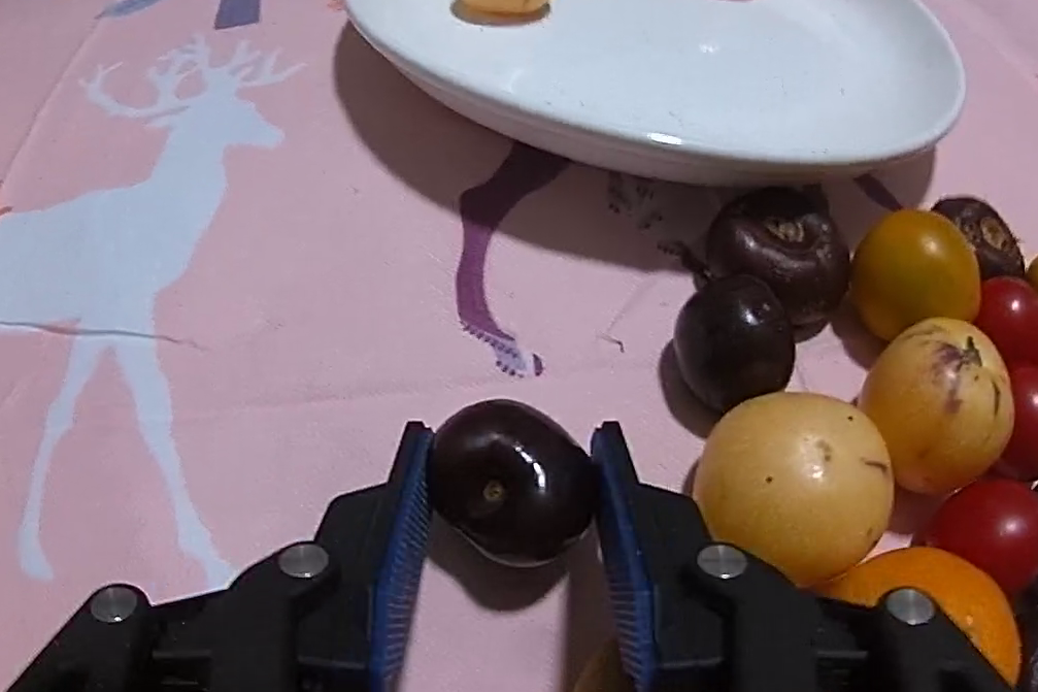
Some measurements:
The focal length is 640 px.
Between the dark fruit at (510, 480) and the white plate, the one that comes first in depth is the dark fruit.
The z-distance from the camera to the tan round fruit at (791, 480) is 0.104 metres.
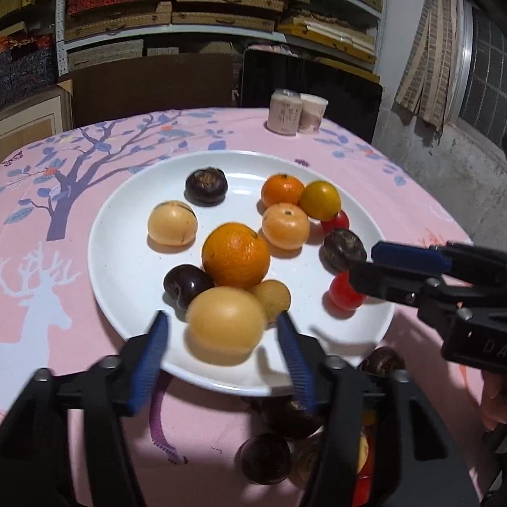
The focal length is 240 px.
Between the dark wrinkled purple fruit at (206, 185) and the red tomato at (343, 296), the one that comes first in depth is the red tomato.
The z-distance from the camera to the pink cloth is 0.218 metres.
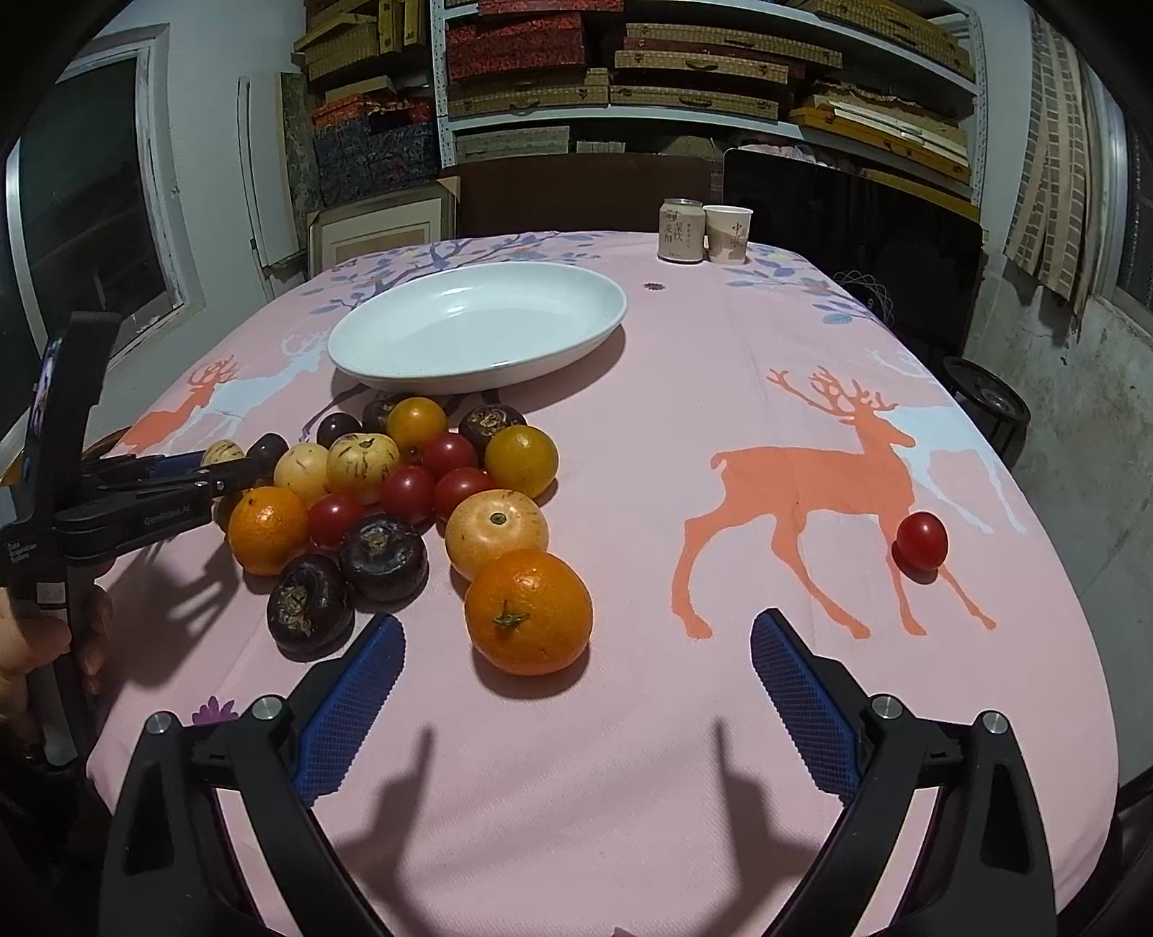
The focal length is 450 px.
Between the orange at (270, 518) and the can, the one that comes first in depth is the orange.
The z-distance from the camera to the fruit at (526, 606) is 0.138 metres.
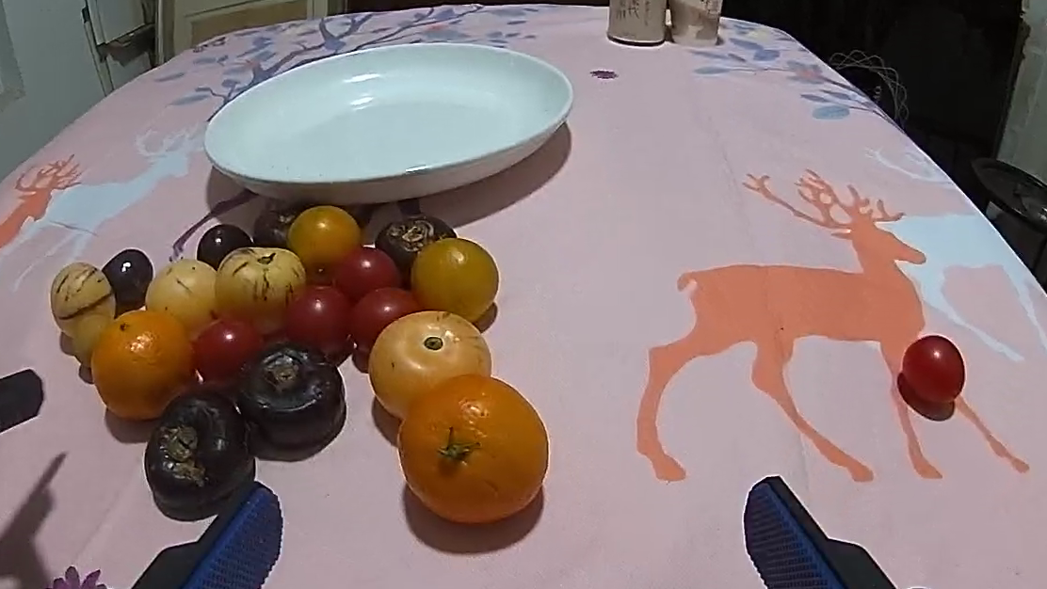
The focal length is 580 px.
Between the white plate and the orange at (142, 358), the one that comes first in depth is the orange.
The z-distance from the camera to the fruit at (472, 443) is 0.159 metres.
